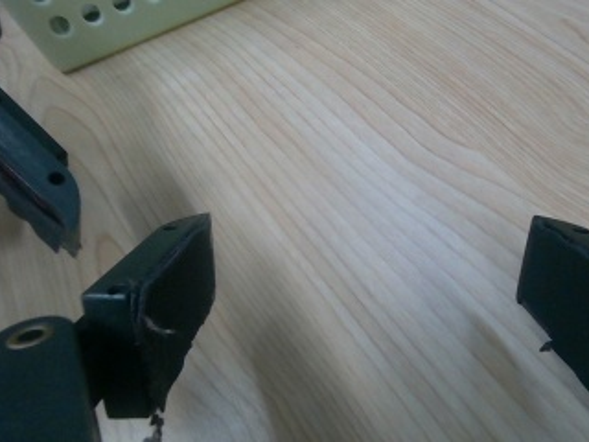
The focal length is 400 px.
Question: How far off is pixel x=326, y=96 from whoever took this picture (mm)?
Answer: Somewhere near 175 mm.

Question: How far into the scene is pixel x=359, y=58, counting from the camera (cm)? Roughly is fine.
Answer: I'd estimate 19 cm.

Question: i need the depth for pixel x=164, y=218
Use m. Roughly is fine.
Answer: Depth: 0.15 m.

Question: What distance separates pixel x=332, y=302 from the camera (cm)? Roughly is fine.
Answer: 12 cm or so.

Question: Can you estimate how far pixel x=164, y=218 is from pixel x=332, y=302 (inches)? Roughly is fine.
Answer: Best guess: 3 in.

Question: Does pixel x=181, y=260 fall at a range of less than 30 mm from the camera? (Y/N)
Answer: N

